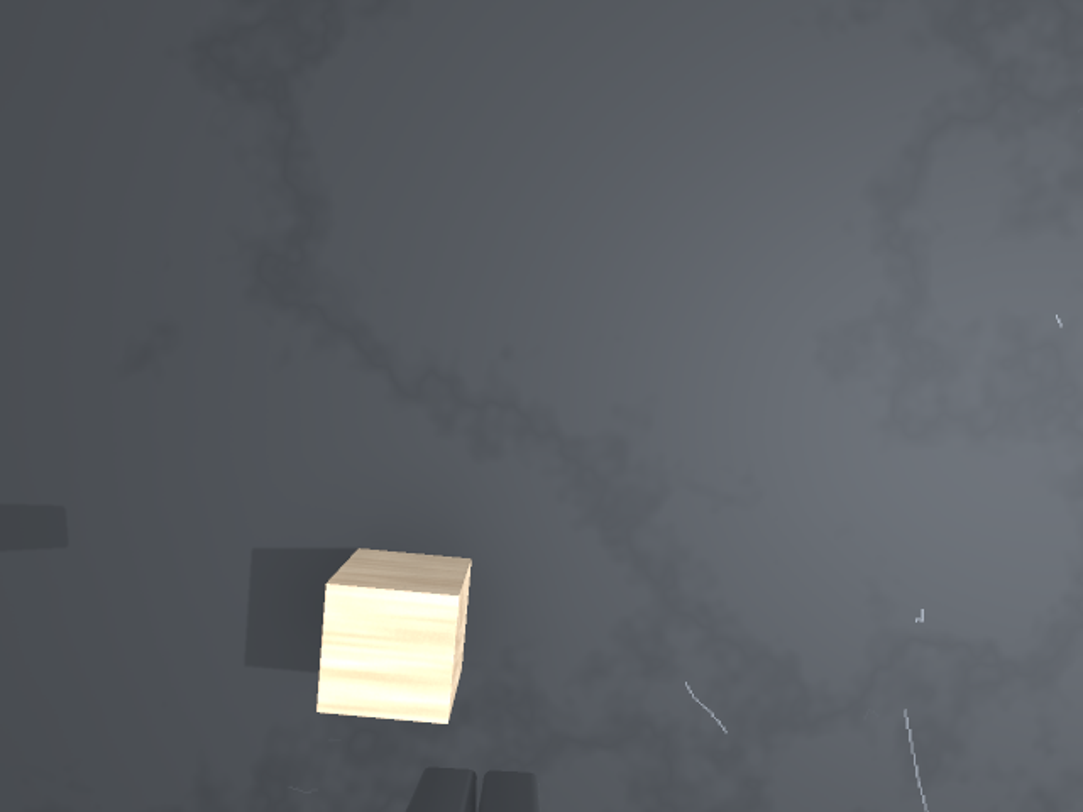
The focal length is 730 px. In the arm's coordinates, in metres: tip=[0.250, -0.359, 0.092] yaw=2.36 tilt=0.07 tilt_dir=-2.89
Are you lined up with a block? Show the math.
Block: pixel (393, 636)
Going straight down, the gripper lands at: (516, 533)
Offset right in the image: about -0.035 m
Offset up in the image: about -0.023 m
Image right, in the arm's axes = (cos(yaw), sin(yaw)) = (cos(2.36), sin(2.36)) = (-0.710, 0.704)
Image up, in the arm's axes = (-sin(yaw), cos(yaw)) = (-0.704, -0.710)
Move = offset right * image right + offset up * image up = -0.035 * (-0.710, 0.704) + (-0.023) * (-0.704, -0.710) = (0.041, -0.008) m
Goal = tip + move = (0.250, -0.359) + (0.041, -0.008) = (0.291, -0.367) m
Distance to move = sqrt(0.041^2 + (-0.008)^2) = 0.042 m
Lined up (within 0.02 m)? 0.042 >= 0.02, so no
